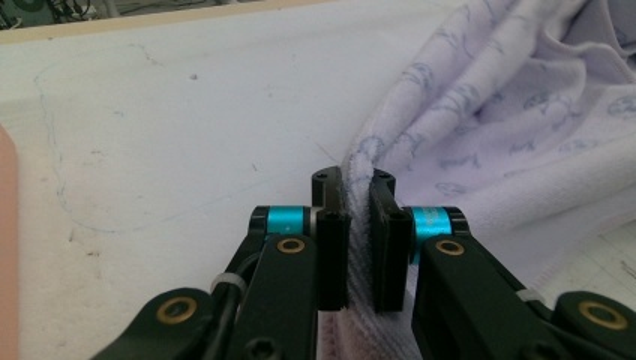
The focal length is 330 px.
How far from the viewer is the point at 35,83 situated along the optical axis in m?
0.211

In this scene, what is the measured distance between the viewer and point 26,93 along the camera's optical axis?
20.4 centimetres

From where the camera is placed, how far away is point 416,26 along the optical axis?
0.342m

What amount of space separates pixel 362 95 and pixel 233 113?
0.312 feet

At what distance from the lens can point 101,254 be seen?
13.8 cm

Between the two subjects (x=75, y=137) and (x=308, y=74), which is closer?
(x=75, y=137)

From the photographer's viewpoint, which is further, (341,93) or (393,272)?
(341,93)

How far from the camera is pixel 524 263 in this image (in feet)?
0.482

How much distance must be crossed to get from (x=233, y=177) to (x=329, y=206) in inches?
4.07

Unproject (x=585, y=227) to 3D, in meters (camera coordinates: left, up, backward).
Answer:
(-0.138, -0.025, -0.165)

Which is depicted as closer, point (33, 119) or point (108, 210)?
point (108, 210)

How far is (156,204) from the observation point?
15.8cm

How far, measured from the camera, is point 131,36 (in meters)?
0.265

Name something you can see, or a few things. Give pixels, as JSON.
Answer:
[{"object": "towel", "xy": [518, 135]}]

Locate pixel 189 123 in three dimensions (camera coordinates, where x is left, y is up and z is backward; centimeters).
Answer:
(7.9, 3.4, -20.1)

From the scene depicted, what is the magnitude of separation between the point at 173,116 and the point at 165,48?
0.090 metres

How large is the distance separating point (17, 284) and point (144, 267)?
0.150 ft

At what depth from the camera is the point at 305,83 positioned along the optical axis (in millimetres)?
245
